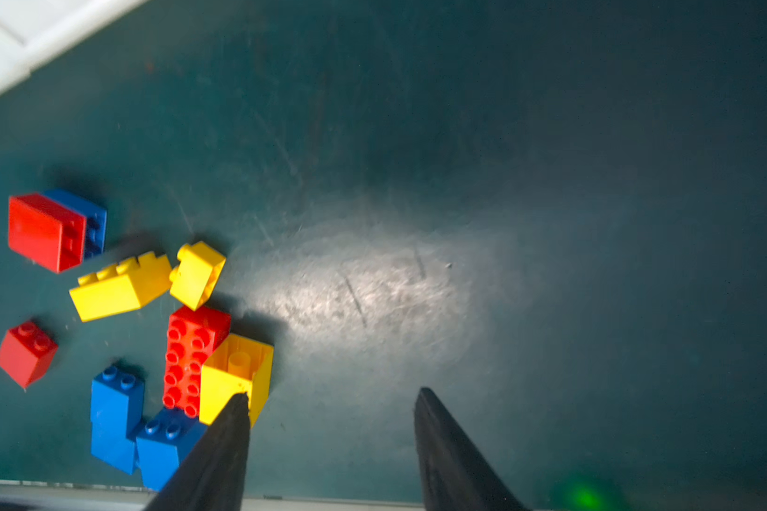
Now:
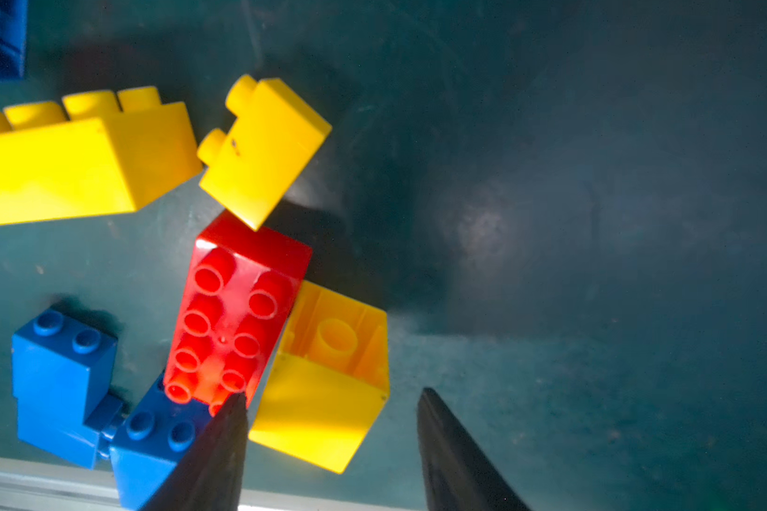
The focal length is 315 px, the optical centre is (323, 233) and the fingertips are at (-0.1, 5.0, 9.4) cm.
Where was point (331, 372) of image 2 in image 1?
[236, 378]
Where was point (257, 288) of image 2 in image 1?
[194, 336]
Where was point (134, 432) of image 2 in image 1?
[149, 428]
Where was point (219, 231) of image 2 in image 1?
[180, 311]
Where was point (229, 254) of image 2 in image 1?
[183, 321]
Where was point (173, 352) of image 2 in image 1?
[164, 376]
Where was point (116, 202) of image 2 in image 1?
[134, 304]
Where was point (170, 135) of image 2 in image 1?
[157, 272]
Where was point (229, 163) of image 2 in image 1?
[179, 280]
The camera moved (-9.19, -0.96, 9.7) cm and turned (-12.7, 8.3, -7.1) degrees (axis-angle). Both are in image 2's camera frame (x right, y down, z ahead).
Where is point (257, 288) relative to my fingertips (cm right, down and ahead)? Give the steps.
Same point in image 1: (194, 336)
Lens distortion: small
Without the rotation = (194, 336) rotated by (12.7, -8.3, 7.1) degrees = (136, 248)
Parallax in x = 136 - 257 = -121 px
Pixels from centre = 136 - 323 = -187 px
Depth = (focal length * move right - pixels from centre * move ahead) / parallax = (315 * (-9.19) - (-187) * 9.7) / (-121) = (-2894.85 - (-1813.9)) / (-121) = -1080.95 / (-121) = 8.9 cm
Right of the camera = (x - centre x) * depth / focal length = (257 - 323) * 8.9 / 315 = -1.9 cm
Down from the camera = (y - centre y) * depth / focal length = (288 - 233) * 8.9 / 315 = 1.6 cm
From the fingertips = (right, down, depth) - fingertips = (-1.9, 1.6, 8.9) - (-0.1, 5.0, 9.4) = (-1.8, -3.4, -0.5) cm
If I closed now, would that point be between the fingertips? no
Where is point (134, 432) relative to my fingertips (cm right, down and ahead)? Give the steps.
Same point in image 1: (149, 428)
Lens distortion: small
Without the rotation = (149, 428) rotated by (12.7, -8.3, 7.1) degrees = (87, 331)
Parallax in y = 331 - 432 = -101 px
Pixels from centre = 331 - 233 = 98 px
Depth = (focal length * move down - pixels from centre * move ahead) / parallax = (315 * (-0.96) - 98 * 9.7) / (-101) = (-302.4 - 950.6) / (-101) = -1253 / (-101) = 12.4 cm
Right of the camera ~ -7.5 cm
Down from the camera ~ 7.4 cm
From the fingertips = (right, down, depth) - fingertips = (-7.5, 7.4, 12.4) - (-0.1, 5.0, 9.4) = (-7.4, 2.4, 3.0) cm
If I closed now, would that point be between the fingertips? no
